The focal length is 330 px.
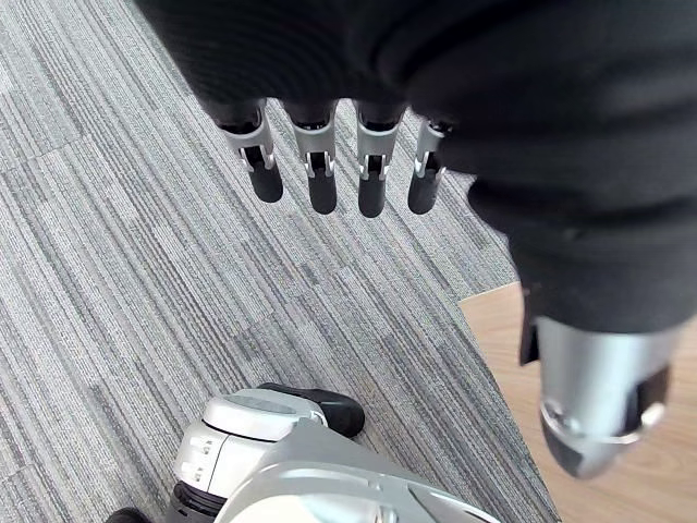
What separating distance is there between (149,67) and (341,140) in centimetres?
39.7

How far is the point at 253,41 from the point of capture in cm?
5.3

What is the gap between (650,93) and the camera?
3.8cm

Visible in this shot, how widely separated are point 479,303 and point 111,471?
60.7 cm

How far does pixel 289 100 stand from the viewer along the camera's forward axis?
0.220 feet

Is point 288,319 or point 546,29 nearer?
point 546,29

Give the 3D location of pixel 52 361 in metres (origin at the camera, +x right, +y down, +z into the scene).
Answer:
(-0.469, 0.140, 0.505)

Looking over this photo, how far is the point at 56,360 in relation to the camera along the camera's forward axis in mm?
506

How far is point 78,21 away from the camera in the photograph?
649 millimetres

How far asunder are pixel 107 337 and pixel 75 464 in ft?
0.605

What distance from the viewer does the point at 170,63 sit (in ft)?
2.177

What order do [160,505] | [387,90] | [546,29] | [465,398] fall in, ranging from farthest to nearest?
[465,398], [160,505], [387,90], [546,29]

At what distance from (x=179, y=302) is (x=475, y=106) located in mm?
612

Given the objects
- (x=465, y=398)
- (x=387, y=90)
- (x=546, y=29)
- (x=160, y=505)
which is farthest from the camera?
(x=465, y=398)

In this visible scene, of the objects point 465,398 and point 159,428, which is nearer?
point 159,428

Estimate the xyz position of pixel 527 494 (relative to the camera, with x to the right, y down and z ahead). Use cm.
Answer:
(29.5, 39.3, 58.2)

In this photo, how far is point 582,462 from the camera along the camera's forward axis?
7.9 cm

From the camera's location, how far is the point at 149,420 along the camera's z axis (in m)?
0.510

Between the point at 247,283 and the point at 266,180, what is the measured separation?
0.451m

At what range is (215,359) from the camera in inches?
21.62

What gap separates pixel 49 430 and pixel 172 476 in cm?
19.1

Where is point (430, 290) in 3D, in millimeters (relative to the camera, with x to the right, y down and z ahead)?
(140, 39, 645)

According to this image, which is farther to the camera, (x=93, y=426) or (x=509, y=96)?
(x=93, y=426)
